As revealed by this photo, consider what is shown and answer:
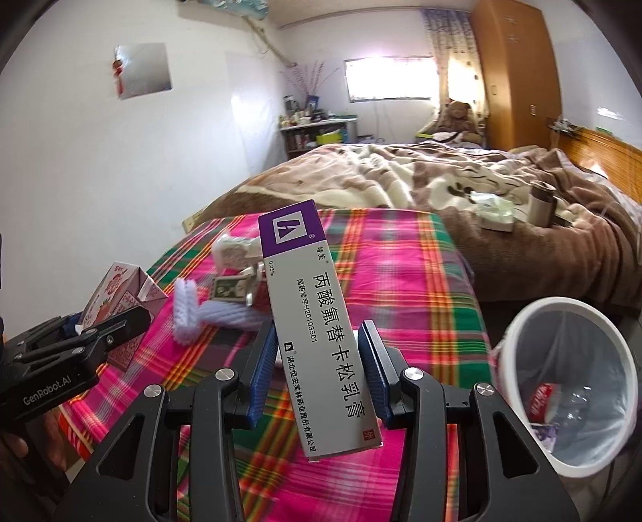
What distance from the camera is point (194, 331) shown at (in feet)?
0.857

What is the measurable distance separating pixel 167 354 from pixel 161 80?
159.9cm

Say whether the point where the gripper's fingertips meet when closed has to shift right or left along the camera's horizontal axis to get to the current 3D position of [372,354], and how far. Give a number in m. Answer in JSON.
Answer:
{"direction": "right", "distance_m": 0.021}

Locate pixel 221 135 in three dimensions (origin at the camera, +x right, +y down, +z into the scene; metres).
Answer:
(-0.688, -0.970, 1.550)

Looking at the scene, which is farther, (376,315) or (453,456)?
(376,315)

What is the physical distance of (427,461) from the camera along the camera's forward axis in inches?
1.62

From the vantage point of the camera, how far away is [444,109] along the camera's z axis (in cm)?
182.4

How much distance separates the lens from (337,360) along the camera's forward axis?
0.100 meters

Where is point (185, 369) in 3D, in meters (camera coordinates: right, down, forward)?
(-0.145, 0.114, 0.233)

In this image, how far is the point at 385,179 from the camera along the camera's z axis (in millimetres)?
777

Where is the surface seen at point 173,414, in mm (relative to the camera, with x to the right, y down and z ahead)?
(-46, 48, 60)

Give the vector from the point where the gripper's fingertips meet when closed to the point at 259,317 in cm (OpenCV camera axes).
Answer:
(-5.9, 1.5, 12.0)

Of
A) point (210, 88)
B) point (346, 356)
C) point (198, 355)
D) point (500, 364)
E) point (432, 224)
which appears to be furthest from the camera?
point (210, 88)

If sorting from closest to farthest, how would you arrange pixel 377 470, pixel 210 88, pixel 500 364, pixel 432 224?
pixel 377 470 < pixel 500 364 < pixel 432 224 < pixel 210 88

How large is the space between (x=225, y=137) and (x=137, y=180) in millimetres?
808

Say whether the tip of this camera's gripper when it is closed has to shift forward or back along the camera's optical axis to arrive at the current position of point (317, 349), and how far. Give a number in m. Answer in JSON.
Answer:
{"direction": "back", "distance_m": 0.026}

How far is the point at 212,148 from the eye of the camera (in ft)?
4.913

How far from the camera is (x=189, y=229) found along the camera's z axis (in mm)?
1425

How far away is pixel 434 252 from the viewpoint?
13.34 inches

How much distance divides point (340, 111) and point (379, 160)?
1779 millimetres

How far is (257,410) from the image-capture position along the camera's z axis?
0.070m

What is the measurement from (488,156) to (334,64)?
1.939 m

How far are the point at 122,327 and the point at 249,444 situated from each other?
133 millimetres

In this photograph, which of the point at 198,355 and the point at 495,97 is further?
the point at 495,97

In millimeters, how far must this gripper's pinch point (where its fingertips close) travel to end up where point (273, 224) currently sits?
66

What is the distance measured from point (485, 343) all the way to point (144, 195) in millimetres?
1494

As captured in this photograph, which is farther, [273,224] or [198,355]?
[198,355]
